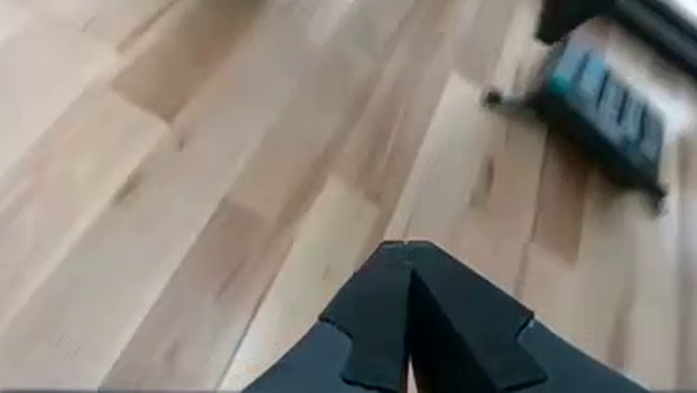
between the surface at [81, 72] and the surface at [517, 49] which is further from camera surface at [517, 49]
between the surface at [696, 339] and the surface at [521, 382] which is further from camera surface at [696, 339]
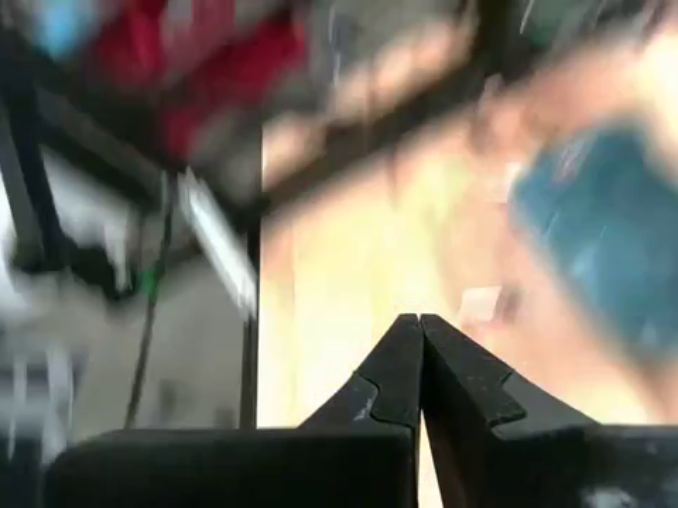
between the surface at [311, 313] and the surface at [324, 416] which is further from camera surface at [311, 313]
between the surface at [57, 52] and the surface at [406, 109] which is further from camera surface at [406, 109]
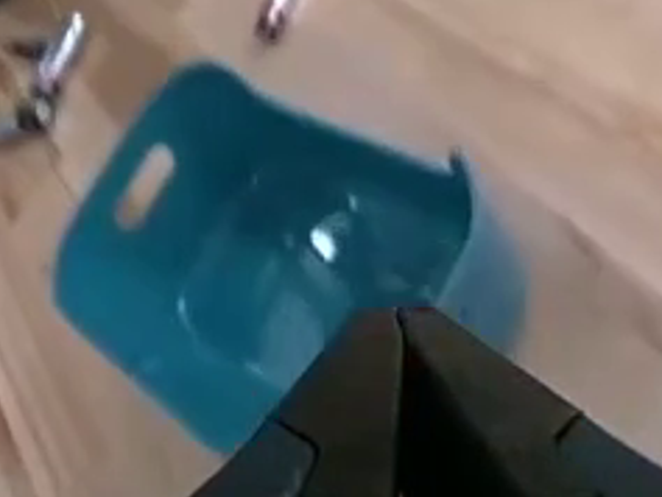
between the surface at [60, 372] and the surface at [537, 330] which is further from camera surface at [60, 372]
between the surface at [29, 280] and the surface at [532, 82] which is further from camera surface at [29, 280]
